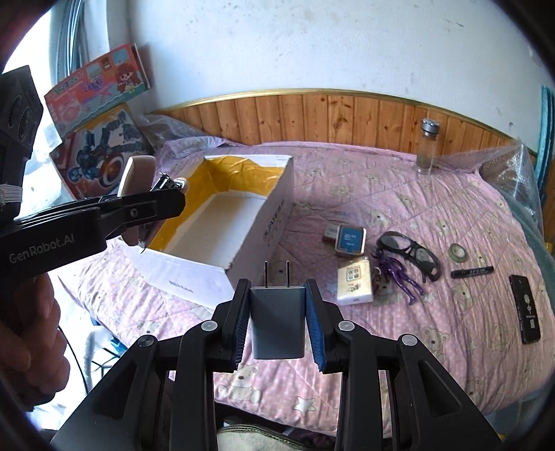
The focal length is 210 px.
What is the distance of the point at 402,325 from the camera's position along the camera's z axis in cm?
25.5

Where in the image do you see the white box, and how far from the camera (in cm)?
(257, 236), 29.3 cm

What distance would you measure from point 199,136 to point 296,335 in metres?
0.93

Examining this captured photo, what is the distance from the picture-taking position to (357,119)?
653 mm

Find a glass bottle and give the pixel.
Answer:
(427,146)

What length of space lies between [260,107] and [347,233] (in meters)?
0.65

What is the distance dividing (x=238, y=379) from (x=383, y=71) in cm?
88.3

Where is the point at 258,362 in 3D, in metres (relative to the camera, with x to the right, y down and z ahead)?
(-0.022, 0.178, 0.248)

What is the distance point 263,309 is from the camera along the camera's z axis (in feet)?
0.36

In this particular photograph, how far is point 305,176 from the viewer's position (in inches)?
23.78

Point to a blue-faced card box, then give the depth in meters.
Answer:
[350,239], 0.333 meters

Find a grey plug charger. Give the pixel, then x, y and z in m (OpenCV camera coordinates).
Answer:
(278, 319), at (0.002, 0.048, 0.108)

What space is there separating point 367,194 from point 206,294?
44.2 centimetres

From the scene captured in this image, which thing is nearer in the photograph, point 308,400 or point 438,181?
point 308,400

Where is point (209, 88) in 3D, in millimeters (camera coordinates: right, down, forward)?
(-274, -596, 727)

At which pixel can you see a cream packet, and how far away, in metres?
(354, 281), 0.295 metres

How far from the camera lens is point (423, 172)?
58.3 cm

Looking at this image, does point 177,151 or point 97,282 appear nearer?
point 97,282

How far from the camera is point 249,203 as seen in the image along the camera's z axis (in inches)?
20.72

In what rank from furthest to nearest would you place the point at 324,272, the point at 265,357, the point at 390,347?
1. the point at 324,272
2. the point at 265,357
3. the point at 390,347

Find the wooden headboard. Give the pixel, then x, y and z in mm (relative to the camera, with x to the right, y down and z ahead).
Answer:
[312, 115], at (139, -422, 696)

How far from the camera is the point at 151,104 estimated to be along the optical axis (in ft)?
2.74

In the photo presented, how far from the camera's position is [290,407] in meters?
0.20
